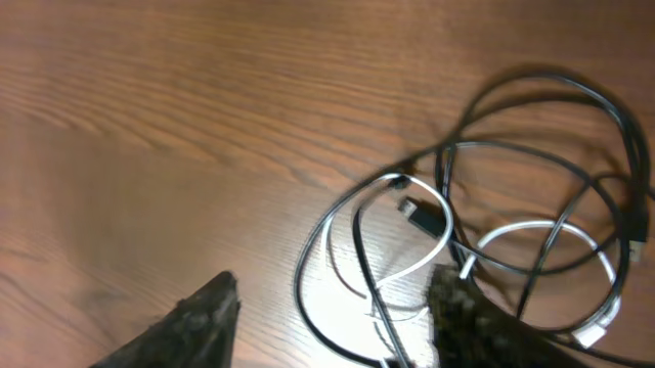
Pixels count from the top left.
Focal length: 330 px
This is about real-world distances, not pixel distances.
How far are point (644,119) and point (181,146) from each other? Use a full sentence. Answer: Between point (644,119) and point (181,146), the distance is 0.376 m.
Tell me if point (208,94) is nearer to the camera than 0.51 m. Answer: yes
Estimate the distance that separates point (140,119) and point (28,300). Use a full sentence. Answer: Measured in 3D, the distance from point (140,119) to point (28,300) is 0.329 m.
Work out how far point (140,119) is from the camera's viewpoint. Use a full sentence. Answer: From where the picture was taken, point (140,119) is about 0.358 m away.
Is point (637,342) more in the foreground than point (28,300)? Answer: yes
